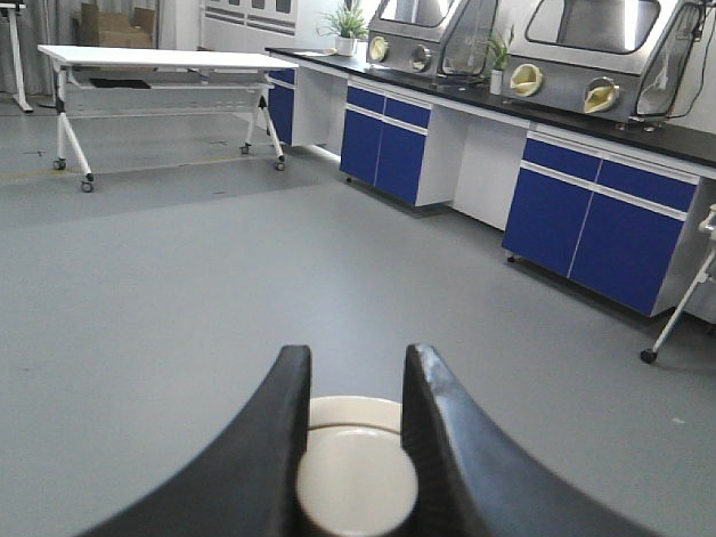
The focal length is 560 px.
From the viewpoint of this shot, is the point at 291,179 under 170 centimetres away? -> no
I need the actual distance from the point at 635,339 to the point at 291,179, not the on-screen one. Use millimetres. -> approximately 2342 millimetres
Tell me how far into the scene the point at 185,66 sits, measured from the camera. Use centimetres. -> approximately 338.3 centimetres
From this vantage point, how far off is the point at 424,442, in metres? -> approximately 0.093 metres
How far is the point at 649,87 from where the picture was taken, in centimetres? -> approximately 248.1 centimetres
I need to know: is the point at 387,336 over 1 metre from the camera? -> yes
